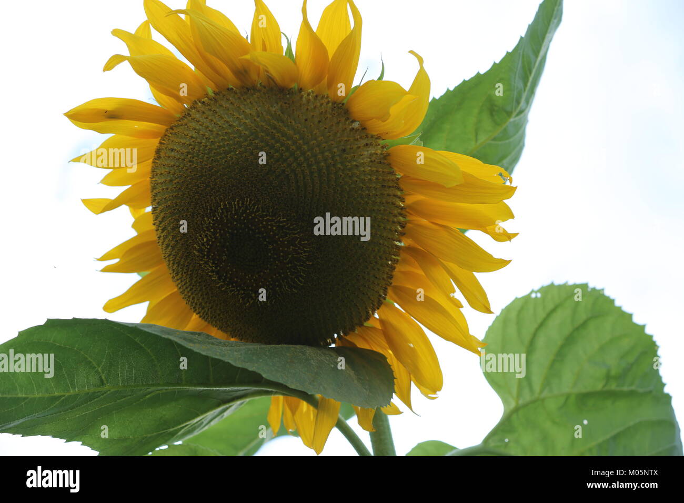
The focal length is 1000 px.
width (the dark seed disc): 16.5 centimetres
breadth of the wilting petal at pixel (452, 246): 2.0 centimetres
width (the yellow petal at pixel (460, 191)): 2.0 centimetres
